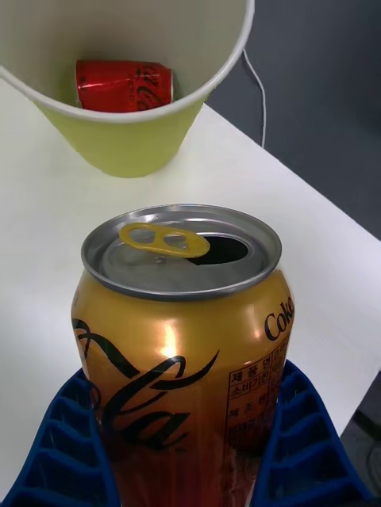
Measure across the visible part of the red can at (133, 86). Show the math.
Actual size ≈ 11.3 cm
Endpoints: (76, 86), (172, 86)
Size in the image = 172 − 76 = 96 px
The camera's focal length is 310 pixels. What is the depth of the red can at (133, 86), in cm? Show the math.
Depth = focal length × actual size / size in the image = 310 × 11.3 / 96 = 36.5 cm
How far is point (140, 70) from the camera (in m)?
0.369
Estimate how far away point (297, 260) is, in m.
0.451
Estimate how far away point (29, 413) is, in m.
0.386
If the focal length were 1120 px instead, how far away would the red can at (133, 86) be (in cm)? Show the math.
Depth = focal length × actual size / size in the image = 1120 × 11.3 / 96 = 131.8 cm
